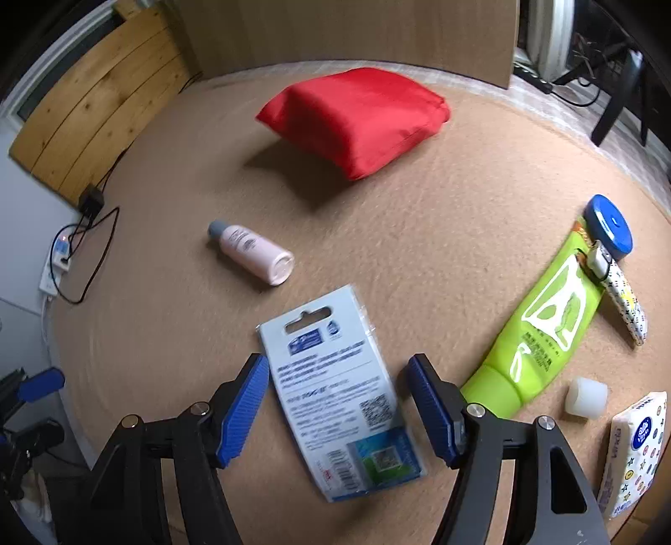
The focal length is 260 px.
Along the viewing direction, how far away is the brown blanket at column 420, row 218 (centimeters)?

14.5 centimeters

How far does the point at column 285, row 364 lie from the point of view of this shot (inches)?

5.2 inches

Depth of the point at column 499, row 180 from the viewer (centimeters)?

14.0 centimeters

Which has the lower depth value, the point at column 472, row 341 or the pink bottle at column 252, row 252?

The point at column 472, row 341

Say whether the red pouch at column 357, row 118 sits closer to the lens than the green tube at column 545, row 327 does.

No

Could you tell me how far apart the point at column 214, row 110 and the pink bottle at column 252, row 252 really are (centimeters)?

29.1 centimeters

